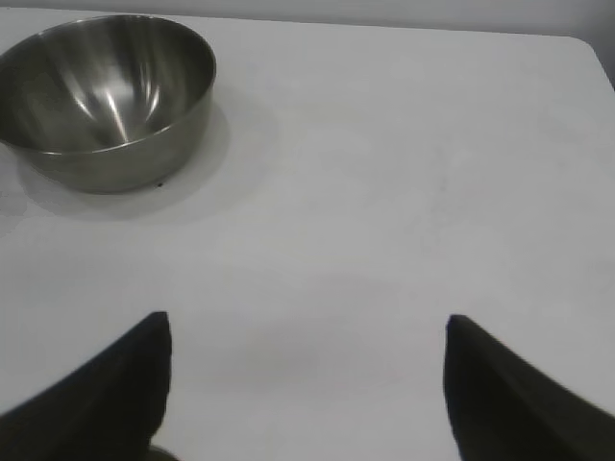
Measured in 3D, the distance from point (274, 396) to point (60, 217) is 9.5 inches.
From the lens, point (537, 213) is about 16.9 inches away.
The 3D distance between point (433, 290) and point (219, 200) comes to 7.8 inches.
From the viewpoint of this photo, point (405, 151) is 18.9 inches away.
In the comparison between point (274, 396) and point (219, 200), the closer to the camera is point (274, 396).
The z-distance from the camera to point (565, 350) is 13.6 inches.
